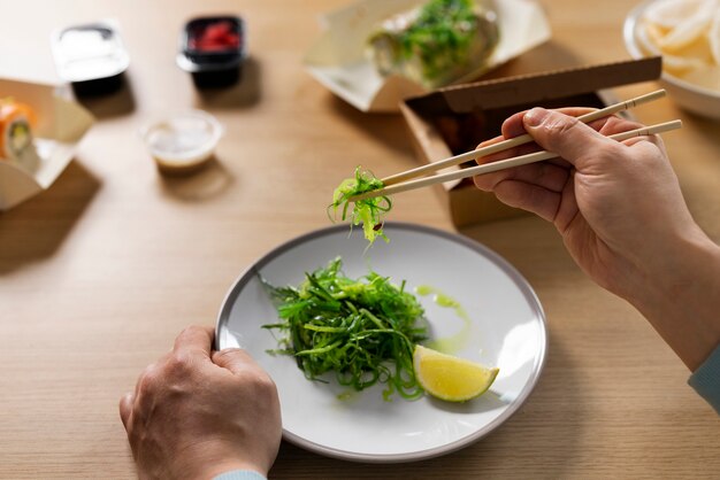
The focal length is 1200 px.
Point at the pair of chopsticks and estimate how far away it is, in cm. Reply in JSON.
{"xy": [505, 145], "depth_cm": 73.8}
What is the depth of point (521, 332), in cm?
77.1
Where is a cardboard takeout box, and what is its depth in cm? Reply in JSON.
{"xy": [488, 113], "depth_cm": 94.3}
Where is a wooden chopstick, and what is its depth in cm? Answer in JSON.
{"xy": [505, 163], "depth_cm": 72.4}
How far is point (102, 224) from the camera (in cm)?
92.2
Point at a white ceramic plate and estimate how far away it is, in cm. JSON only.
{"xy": [366, 411], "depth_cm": 73.8}
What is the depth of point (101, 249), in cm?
89.8
